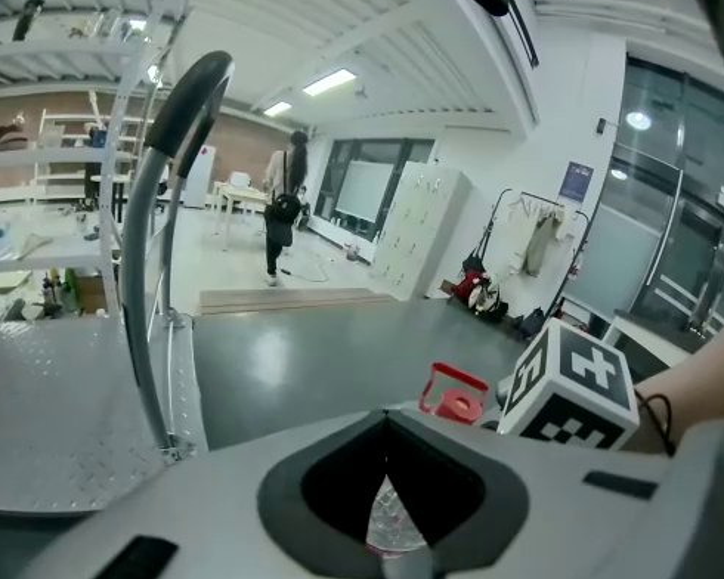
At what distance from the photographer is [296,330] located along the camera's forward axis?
1.14 meters

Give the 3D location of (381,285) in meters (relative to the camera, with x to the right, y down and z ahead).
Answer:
(0.292, -0.056, 3.265)

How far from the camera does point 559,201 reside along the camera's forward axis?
1872 mm

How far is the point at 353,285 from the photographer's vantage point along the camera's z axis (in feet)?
9.51

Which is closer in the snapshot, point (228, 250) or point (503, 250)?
point (503, 250)

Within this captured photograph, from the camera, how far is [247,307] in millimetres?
1519

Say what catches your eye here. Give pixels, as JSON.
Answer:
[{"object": "jug", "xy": [390, 519]}]

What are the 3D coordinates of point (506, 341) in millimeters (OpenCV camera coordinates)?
(1358, 492, 1830)

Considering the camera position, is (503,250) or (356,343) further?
(503,250)

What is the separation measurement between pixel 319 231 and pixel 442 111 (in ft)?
11.91

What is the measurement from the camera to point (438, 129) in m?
3.04

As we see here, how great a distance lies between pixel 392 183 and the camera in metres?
4.01

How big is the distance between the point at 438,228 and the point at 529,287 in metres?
1.30

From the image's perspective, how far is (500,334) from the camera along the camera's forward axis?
196.8 centimetres

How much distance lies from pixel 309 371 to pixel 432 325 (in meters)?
1.13

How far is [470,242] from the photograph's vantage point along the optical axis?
9.046 ft

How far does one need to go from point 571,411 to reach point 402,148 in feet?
15.16

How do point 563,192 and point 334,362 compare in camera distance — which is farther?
point 563,192
